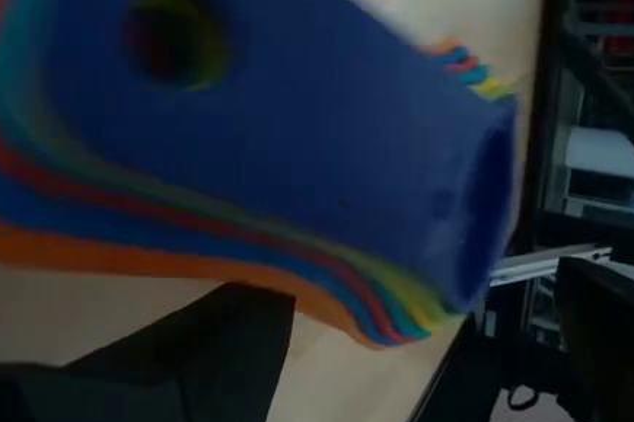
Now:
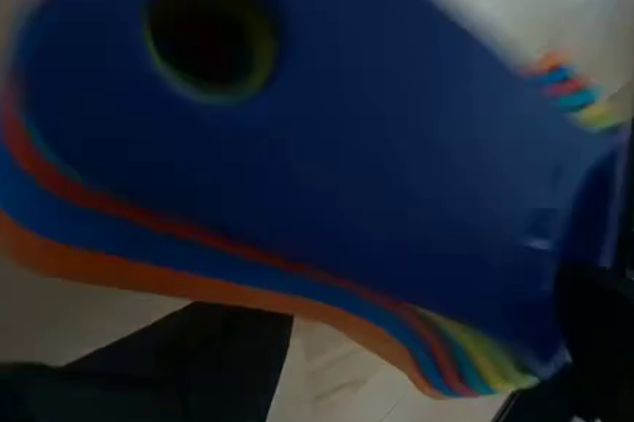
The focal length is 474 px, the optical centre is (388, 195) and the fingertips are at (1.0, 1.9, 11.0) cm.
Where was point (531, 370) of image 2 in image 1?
[456, 308]
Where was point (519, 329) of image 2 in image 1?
[442, 269]
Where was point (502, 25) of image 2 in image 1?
[410, 19]
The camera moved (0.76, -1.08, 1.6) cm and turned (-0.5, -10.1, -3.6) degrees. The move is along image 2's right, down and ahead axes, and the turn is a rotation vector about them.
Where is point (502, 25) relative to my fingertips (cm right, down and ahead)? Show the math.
Match in image 1: (410, 19)
Lens distortion: small
Corrected for the turn = (410, 19) rotated by (0.5, 10.1, 3.6) degrees = (507, 14)
Disparity in y = 14 - 25 = -11 px
Pixels from centre = 14 - 195 = -181 px
Depth = (focal length * move down - pixels from centre * move ahead) / disparity = (474 * (-1.08) - (-181) * 1.6) / (-11) = (-511.92 - (-289.6)) / (-11) = -222.32 / (-11) = 20.2 cm
Right of the camera = (x - centre x) * depth / focal length = (502 - 388) * 20.2 / 474 = 4.9 cm
Down from the camera = (y - centre y) * depth / focal length = (25 - 195) * 20.2 / 474 = -7.2 cm
From the fingertips = (right, down, depth) - fingertips = (4.9, -7.2, 20.2) - (1.0, 1.9, 11.0) = (3.9, -9.1, 9.2) cm
Would the fingertips close on that exact spot? no
